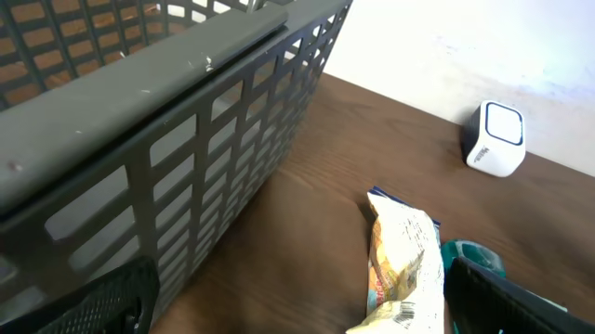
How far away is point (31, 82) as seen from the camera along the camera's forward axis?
0.288 m

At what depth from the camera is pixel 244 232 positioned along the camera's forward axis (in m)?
0.343

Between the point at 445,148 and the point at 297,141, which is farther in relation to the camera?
the point at 445,148

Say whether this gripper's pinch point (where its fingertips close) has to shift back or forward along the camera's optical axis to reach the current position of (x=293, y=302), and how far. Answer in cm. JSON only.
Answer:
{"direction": "forward", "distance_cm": 20.9}

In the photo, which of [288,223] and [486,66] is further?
[486,66]

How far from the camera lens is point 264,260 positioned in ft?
1.074

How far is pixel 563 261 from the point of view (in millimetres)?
453

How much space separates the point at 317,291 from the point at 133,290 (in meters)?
0.265

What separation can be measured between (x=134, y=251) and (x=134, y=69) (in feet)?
0.268

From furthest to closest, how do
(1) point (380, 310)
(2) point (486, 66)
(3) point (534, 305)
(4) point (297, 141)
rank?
1. (2) point (486, 66)
2. (4) point (297, 141)
3. (1) point (380, 310)
4. (3) point (534, 305)

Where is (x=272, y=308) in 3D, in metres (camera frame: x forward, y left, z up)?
(0.296, 0.027, -0.139)

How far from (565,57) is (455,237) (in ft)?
1.311

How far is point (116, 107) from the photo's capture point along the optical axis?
6.5 cm

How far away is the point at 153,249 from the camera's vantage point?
5.58 inches

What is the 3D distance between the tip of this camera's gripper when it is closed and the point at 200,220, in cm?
11.1

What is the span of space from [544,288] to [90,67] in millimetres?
637

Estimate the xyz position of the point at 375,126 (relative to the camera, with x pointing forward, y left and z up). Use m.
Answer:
(0.565, -0.140, 0.077)

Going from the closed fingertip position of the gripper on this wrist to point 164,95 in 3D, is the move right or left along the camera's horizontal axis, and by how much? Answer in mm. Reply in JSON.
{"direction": "left", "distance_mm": 32}

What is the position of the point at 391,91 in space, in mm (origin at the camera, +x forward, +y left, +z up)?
(652, -198, 165)

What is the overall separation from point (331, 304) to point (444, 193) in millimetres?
282

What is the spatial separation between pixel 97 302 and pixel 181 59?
62 mm

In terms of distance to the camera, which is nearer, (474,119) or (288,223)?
(288,223)

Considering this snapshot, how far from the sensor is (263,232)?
0.350 meters

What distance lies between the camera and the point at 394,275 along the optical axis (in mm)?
323

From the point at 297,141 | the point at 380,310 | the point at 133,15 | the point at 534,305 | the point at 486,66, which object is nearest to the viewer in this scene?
the point at 534,305

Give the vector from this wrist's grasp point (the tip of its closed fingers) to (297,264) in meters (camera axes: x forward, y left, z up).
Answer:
(0.239, 0.003, -0.074)

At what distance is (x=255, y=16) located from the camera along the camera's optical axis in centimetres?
10.3
